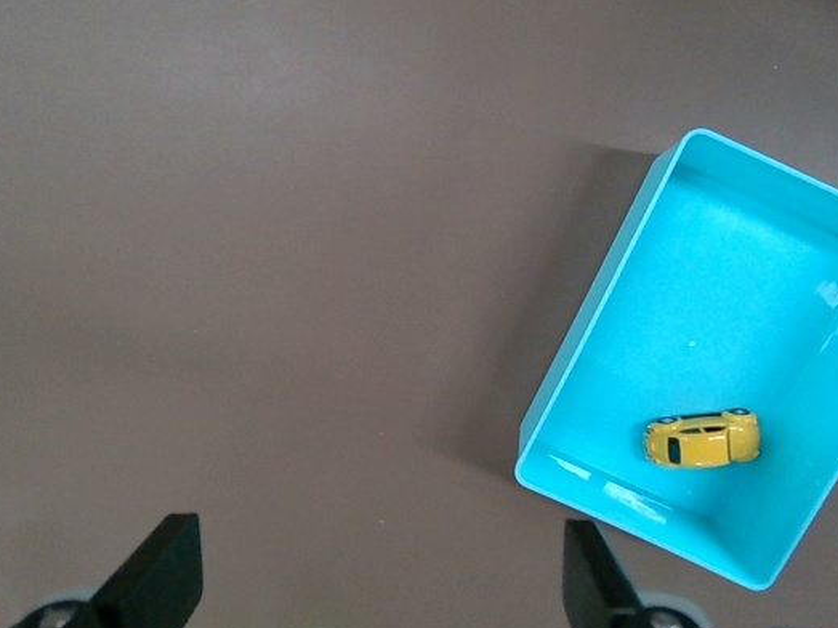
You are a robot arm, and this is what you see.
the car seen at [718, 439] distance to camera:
57.0 cm
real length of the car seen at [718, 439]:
10.4 cm
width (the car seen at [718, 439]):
4.9 cm
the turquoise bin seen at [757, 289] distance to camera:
58.7 cm
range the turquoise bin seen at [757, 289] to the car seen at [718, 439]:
14.8 cm
